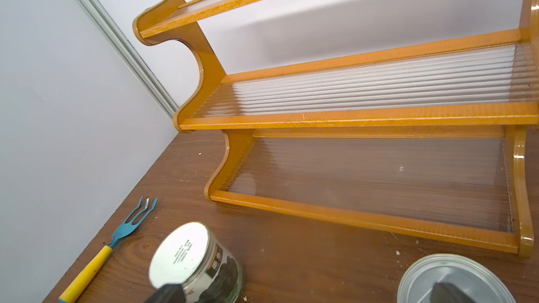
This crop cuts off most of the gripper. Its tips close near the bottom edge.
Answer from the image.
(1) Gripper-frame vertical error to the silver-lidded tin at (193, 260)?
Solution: Down: 173 mm.
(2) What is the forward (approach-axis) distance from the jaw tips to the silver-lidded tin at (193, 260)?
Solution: Around 170 mm.
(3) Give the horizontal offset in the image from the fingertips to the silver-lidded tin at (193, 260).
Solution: Left: 127 mm.
